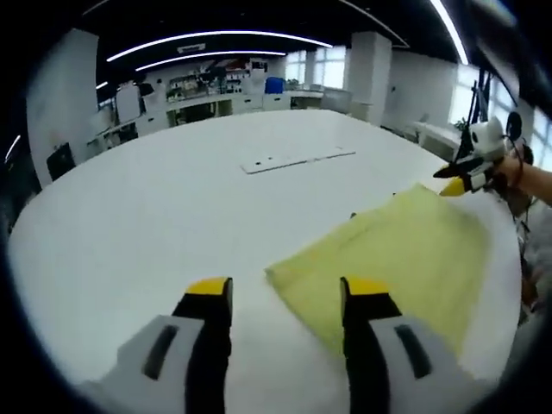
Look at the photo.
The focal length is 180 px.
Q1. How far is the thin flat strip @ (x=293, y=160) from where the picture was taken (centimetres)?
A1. 37.8 centimeters

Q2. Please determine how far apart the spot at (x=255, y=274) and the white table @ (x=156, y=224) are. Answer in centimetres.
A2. 16.7 centimeters

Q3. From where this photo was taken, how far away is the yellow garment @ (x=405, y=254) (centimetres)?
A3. 18.3 centimeters

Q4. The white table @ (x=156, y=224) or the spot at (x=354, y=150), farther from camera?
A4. the spot at (x=354, y=150)

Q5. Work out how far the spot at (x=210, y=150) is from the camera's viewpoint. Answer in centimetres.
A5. 42.5 centimeters

